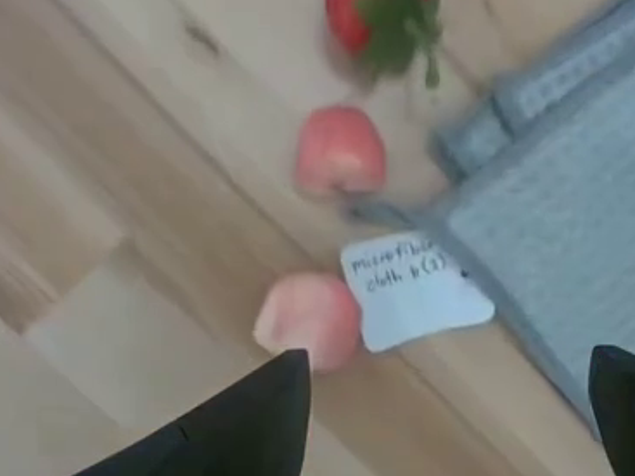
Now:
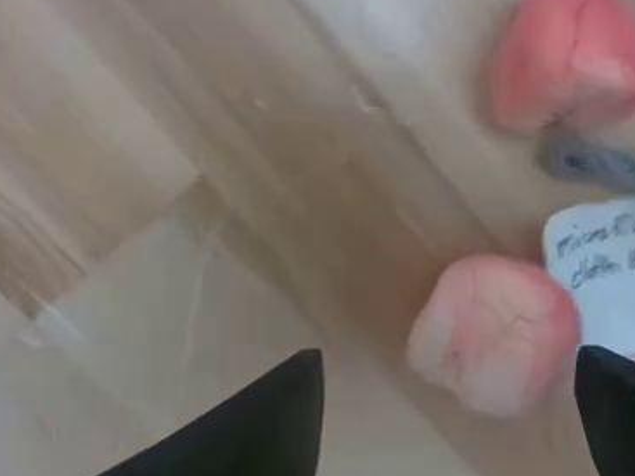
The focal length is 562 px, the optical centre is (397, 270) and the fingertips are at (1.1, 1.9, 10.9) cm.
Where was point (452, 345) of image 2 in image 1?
[281, 329]
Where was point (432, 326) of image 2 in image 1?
[268, 318]
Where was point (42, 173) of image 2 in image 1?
[27, 242]
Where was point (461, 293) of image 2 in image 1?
[284, 297]
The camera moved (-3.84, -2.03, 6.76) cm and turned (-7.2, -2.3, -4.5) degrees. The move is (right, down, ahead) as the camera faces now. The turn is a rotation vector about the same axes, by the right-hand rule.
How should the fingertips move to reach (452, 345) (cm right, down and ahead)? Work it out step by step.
Same point in image 1: (281, 329)
Lens distortion: small
Without the rotation = (281, 329) rotated by (7.2, 2.3, 4.5) degrees = (303, 250)
Disparity in x = 303 - 452 = -149 px
Pixels from centre = 303 - 397 = -94 px
Depth = (focal length · move right - pixels from centre · move ahead) / disparity = (562 · (-3.84) - (-94) · 6.76) / (-149) = (-2158.08 - (-635.44)) / (-149) = -1522.64 / (-149) = 10.2 cm
Right of the camera = (x - centre x) · depth / focal length = (452 - 397) · 10.2 / 562 = 1.0 cm
Down from the camera = (y - centre y) · depth / focal length = (345 - 270) · 10.2 / 562 = 1.4 cm
Offset = (right, down, depth) - fingertips = (1.0, 1.4, 10.2) - (1.1, 1.9, 10.9) = (-0.1, -0.5, -0.7) cm
Would the fingertips close on that exact spot? yes
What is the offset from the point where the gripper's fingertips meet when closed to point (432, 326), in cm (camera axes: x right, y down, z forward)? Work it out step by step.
Same point in image 1: (268, 318)
Lens distortion: small
Without the rotation = (268, 318) rotated by (7.2, 2.3, 4.5) degrees = (291, 238)
Disparity in x = 291 - 432 = -141 px
Pixels from centre = 291 - 397 = -106 px
Depth = (focal length · move right - pixels from centre · move ahead) / disparity = (562 · (-3.84) - (-106) · 6.76) / (-141) = (-2158.08 - (-716.56)) / (-141) = -1441.52 / (-141) = 10.2 cm
Right of the camera = (x - centre x) · depth / focal length = (432 - 397) · 10.2 / 562 = 0.6 cm
Down from the camera = (y - centre y) · depth / focal length = (326 - 270) · 10.2 / 562 = 1.0 cm
Offset = (right, down, depth) - fingertips = (0.6, 1.0, 10.2) - (1.1, 1.9, 10.9) = (-0.5, -0.9, -0.7) cm
Would the fingertips close on that exact spot? maybe
